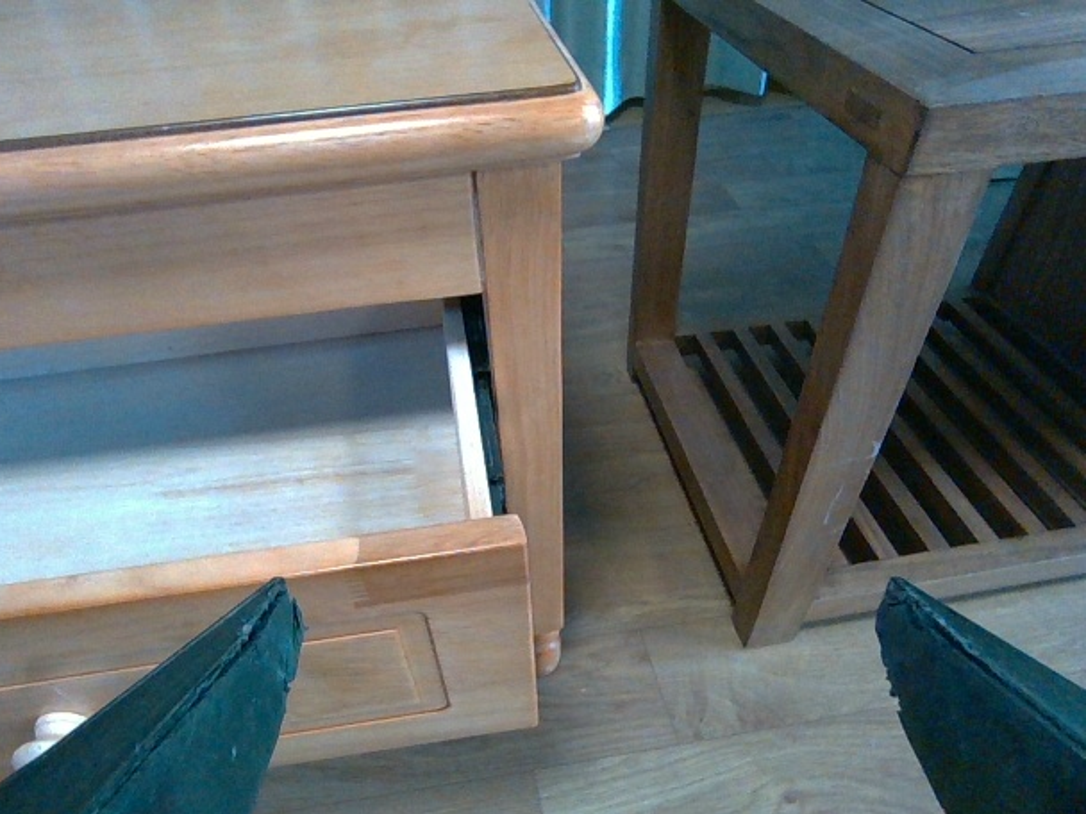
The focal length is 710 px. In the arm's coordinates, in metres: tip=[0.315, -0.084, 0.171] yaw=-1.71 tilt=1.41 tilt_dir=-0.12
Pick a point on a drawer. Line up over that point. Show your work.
Drawer: at (127, 498)
Going straight down, the gripper lands: below the picture
Offset right in the picture ≈ -0.243 m
Offset up in the picture ≈ 0.223 m
Picture right, in the arm's axes = (cos(yaw), sin(yaw)) = (cos(-1.71), sin(-1.71)) = (-0.139, -0.990)
Picture up, in the arm's axes = (-sin(yaw), cos(yaw)) = (0.990, -0.139)
Move = offset right · picture right + offset up · picture up = -0.243 · (-0.139, -0.990) + 0.223 · (0.990, -0.139) = (0.255, 0.210) m
Target = tip + move = (0.315, -0.084) + (0.255, 0.210) = (0.570, 0.126) m
Length of the move = √(0.255² + 0.210²) = 0.330 m
Lined up before moving (within 0.02 m)? 0.330 ≥ 0.02, so no
